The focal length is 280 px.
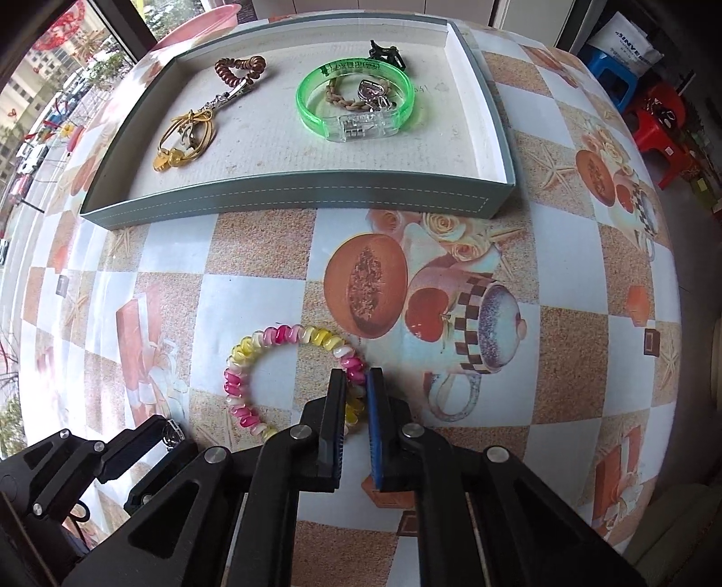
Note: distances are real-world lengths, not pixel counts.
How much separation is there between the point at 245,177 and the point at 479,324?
13.2 cm

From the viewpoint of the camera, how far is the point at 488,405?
0.398ft

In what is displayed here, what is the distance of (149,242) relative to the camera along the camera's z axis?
0.151m

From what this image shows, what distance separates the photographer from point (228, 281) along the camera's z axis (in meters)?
0.141

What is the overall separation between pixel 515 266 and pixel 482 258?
0.020 metres

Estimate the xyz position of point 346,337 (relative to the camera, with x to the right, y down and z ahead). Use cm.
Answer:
(-0.3, 1.4, 13.2)

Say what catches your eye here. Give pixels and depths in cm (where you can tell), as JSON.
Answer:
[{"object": "green bangle", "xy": [312, 113]}, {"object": "tray", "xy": [289, 199], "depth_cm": 13.2}]

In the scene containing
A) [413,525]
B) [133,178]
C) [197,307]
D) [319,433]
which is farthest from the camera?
[133,178]

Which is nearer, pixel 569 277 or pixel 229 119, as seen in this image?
pixel 569 277

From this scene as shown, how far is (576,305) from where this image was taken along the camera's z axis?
4.90 inches

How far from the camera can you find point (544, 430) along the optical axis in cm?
11.6

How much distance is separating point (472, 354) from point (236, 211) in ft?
0.497

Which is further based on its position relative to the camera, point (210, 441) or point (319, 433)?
point (210, 441)

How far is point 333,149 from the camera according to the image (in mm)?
146

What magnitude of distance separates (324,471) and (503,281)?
12.3cm

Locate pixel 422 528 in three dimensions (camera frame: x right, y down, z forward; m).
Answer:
(0.015, 0.049, 0.047)

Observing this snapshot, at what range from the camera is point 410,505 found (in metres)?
0.116

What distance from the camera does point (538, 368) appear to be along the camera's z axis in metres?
0.122
